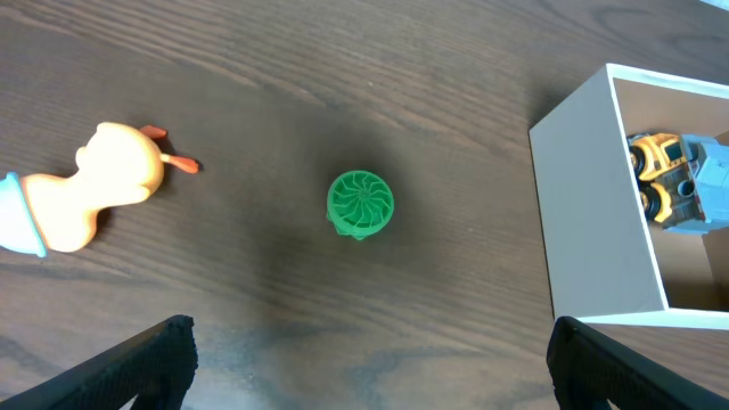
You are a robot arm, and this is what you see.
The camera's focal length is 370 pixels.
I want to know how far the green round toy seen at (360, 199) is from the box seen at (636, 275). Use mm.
189 mm
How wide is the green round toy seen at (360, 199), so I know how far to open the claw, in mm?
51 mm
